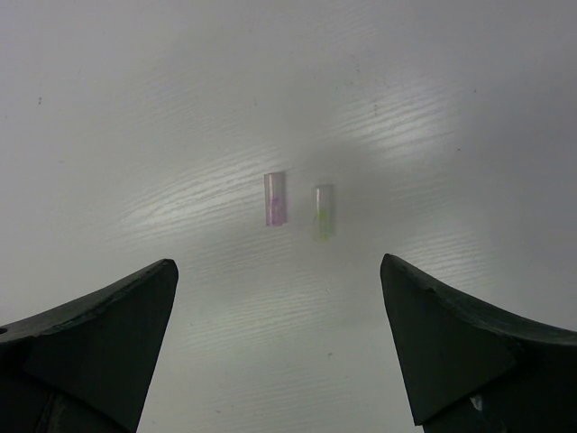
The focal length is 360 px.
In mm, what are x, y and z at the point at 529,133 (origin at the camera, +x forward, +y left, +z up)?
(229, -156, 56)

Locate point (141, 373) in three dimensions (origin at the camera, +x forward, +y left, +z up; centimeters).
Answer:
(11.4, 4.8, -5.0)

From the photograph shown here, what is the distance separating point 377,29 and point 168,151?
17.2 cm

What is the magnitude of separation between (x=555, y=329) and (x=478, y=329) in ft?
0.057

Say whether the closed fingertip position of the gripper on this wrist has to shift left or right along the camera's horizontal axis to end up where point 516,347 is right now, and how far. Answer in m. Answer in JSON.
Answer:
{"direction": "right", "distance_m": 0.044}

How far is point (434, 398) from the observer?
9.6 centimetres

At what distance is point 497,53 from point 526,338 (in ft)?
0.731

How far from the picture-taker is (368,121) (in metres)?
0.245

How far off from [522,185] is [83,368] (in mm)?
261

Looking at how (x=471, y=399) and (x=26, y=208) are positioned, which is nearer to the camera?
(x=471, y=399)

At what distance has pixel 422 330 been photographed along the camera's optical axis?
0.342 feet

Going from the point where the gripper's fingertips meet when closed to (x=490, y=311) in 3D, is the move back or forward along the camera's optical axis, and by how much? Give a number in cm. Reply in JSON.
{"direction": "back", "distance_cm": 6.2}

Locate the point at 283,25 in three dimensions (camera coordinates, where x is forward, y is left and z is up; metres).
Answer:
(0.243, 0.005, 0.133)

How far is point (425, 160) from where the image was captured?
0.243 metres

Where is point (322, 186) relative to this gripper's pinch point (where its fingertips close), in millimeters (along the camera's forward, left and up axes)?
(108, -28, 43)

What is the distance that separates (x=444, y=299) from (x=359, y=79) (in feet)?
0.611

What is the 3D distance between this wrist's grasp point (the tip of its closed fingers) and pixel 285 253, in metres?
0.122

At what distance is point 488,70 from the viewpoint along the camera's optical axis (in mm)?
227

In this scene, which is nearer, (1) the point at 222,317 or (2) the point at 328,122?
(2) the point at 328,122

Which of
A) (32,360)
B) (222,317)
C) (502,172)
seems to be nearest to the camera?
(32,360)

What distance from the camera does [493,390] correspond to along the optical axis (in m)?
0.068

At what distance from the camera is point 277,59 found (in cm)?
24.7

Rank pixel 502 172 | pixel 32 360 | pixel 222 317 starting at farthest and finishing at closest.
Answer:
pixel 222 317 > pixel 502 172 > pixel 32 360

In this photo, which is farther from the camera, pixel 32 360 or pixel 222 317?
pixel 222 317

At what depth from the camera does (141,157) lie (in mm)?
276

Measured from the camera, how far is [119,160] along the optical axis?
0.280 metres

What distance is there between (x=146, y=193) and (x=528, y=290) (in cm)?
29.1
